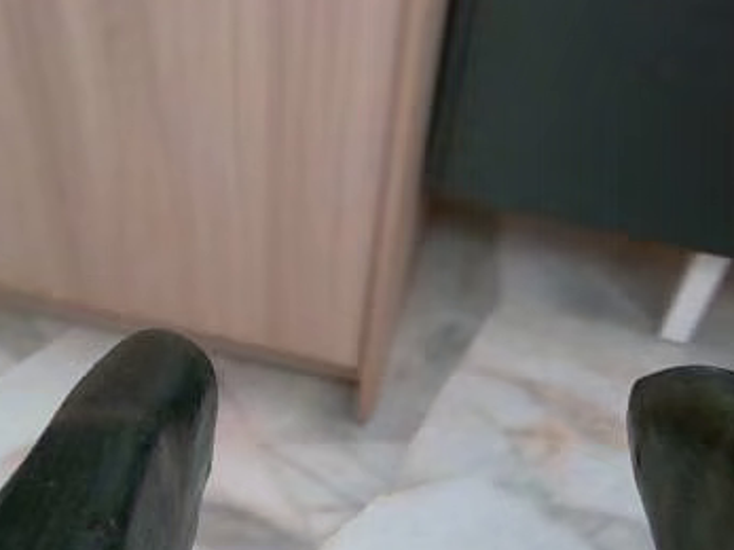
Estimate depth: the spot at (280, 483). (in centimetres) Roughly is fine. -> 92 centimetres, roughly.
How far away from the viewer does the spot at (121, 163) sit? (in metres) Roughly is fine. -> 0.82 metres.
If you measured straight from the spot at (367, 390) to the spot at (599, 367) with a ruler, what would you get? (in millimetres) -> I'd say 329 millimetres.
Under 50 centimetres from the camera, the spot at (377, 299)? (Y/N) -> N
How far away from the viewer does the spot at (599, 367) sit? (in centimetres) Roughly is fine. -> Looks like 109 centimetres.
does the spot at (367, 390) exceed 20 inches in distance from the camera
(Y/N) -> Y
